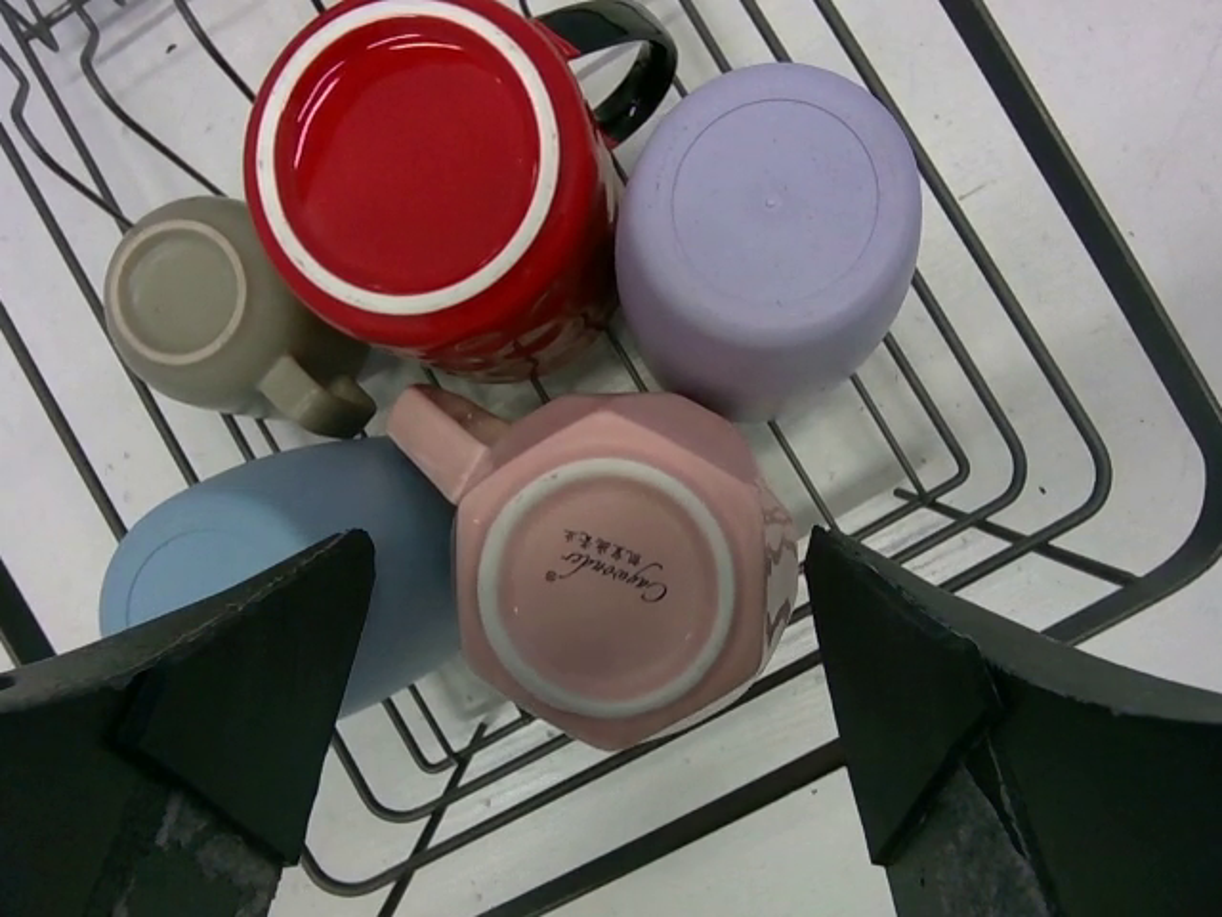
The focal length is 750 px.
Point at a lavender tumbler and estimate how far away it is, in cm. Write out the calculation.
Position in the image: (774, 220)
Opposite edges: (632, 173), (903, 303)
Size in pixels = √((903 - 632)² + (303 - 173)²) = 301 px
Real size ≈ 5.8 cm
Distance = focal length · real size / size in pixels = 750 · 5.8 / 301 = 14.5 cm
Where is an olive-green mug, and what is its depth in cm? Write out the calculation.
Position in the image: (191, 306)
Opposite edges: (133, 225), (314, 432)
Size in pixels = √((314 - 133)² + (432 - 225)²) = 275 px
Real size ≈ 7.5 cm
Distance = focal length · real size / size in pixels = 750 · 7.5 / 275 = 20.5 cm
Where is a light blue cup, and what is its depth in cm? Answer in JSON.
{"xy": [233, 524], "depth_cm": 14.7}
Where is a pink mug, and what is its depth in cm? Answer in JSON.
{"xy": [611, 574], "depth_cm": 13.5}
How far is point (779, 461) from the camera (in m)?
0.262
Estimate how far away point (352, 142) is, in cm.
16.6
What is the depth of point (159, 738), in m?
0.088
